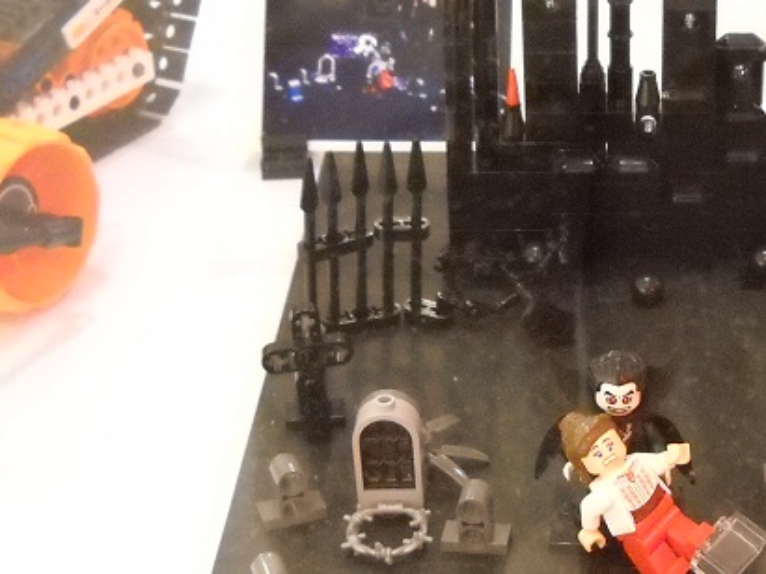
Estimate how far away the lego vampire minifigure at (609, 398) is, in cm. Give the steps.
Opposite edges: (533, 475), (686, 442)
Actual size ≈ 3.7 cm
Apparent size = √((686 − 533)² + (475 − 442)²) = 157 px
Focal length ≈ 1760 px
Distance = focal length × actual size ÷ apparent size = 1760 × 3.7 ÷ 157 = 41.5 cm
